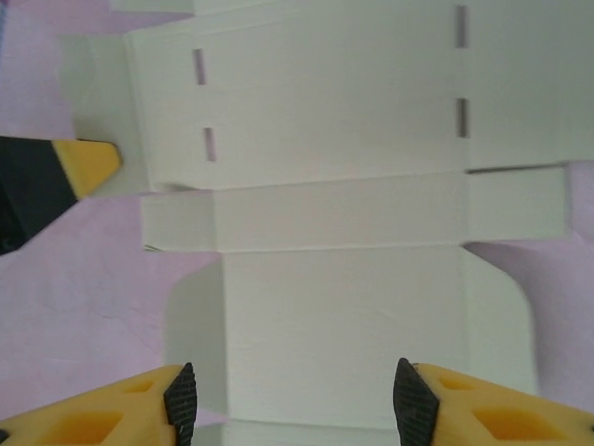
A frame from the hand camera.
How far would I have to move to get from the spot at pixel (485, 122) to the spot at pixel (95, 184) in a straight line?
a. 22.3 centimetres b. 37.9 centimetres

a. 22.3 centimetres

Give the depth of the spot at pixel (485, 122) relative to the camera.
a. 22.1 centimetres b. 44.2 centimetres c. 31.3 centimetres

a. 22.1 centimetres

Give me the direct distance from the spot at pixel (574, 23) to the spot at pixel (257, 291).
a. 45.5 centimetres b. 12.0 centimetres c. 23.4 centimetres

c. 23.4 centimetres

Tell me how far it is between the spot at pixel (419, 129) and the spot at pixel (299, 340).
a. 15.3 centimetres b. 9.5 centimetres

a. 15.3 centimetres

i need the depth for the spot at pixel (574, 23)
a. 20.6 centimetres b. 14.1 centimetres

a. 20.6 centimetres

